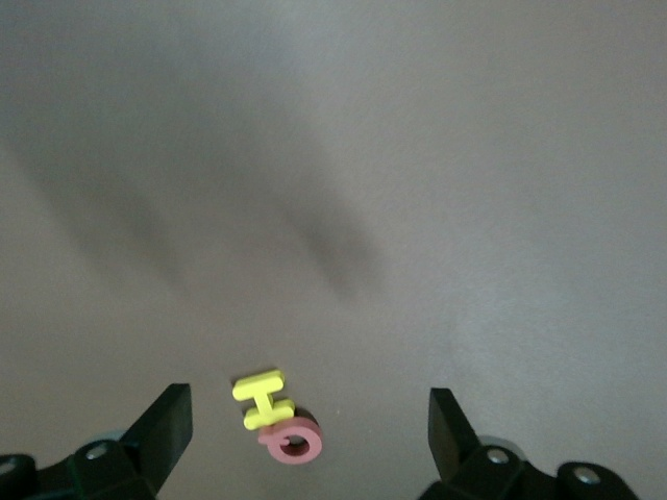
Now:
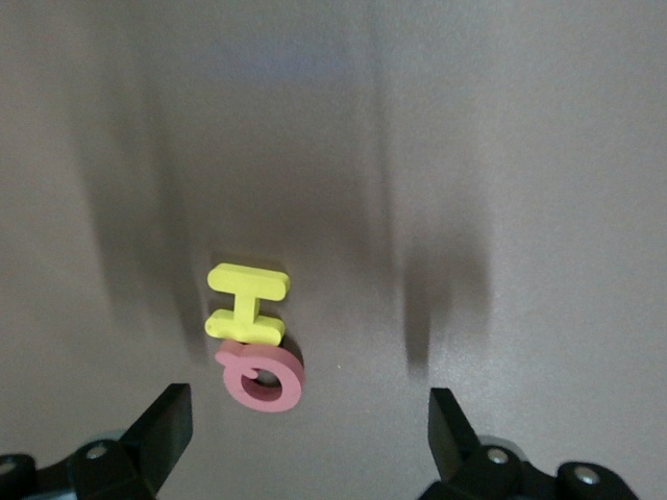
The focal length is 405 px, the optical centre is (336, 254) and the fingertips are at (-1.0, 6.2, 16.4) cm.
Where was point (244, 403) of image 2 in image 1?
[290, 463]
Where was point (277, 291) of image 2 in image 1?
[277, 383]
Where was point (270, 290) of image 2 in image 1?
[273, 385]
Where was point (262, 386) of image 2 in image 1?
[295, 446]
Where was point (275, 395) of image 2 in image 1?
[306, 449]
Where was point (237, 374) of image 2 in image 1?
[276, 446]
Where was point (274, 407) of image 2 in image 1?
[309, 457]
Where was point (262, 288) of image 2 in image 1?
[267, 386]
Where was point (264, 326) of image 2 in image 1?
[280, 408]
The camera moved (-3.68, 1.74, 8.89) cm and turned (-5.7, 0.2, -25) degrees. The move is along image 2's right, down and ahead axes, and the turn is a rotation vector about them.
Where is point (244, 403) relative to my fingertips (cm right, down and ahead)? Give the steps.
Match in image 1: (290, 463)
Lens distortion: small
Corrected for the turn = (290, 463) rotated by (5.7, -0.2, 25) degrees = (218, 379)
Parallax in x = 218 - 244 = -26 px
Pixels from centre = 218 - 336 = -118 px
Depth = (focal length * move right - pixels from centre * move ahead) / parallax = (405 * (-3.68) - (-118) * 8.89) / (-26) = (-1490.4 - (-1049.02)) / (-26) = -441.38 / (-26) = 17.0 cm
Right of the camera = (x - centre x) * depth / focal length = (244 - 336) * 17.0 / 405 = -3.9 cm
Down from the camera = (y - centre y) * depth / focal length = (403 - 254) * 17.0 / 405 = 6.3 cm
Offset = (right, down, depth) - fingertips = (-3.9, 6.3, 17.0) - (-1.0, 6.2, 16.4) = (-2.9, 0.1, 0.6) cm
If I closed now, would that point be between the fingertips? maybe
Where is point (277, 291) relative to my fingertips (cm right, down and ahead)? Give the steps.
Match in image 1: (277, 383)
Lens distortion: small
Corrected for the turn = (277, 383) rotated by (5.7, -0.2, 25) degrees = (238, 305)
Parallax in x = 238 - 277 = -39 px
Pixels from centre = 238 - 336 = -98 px
Depth = (focal length * move right - pixels from centre * move ahead) / parallax = (405 * (-3.68) - (-98) * 8.89) / (-39) = (-1490.4 - (-871.22)) / (-39) = -619.18 / (-39) = 15.9 cm
Right of the camera = (x - centre x) * depth / focal length = (277 - 336) * 15.9 / 405 = -2.3 cm
Down from the camera = (y - centre y) * depth / focal length = (291 - 254) * 15.9 / 405 = 1.5 cm
Offset = (right, down, depth) - fingertips = (-2.3, 1.5, 15.9) - (-1.0, 6.2, 16.4) = (-1.3, -4.7, -0.5) cm
If I closed now, would that point be between the fingertips? no
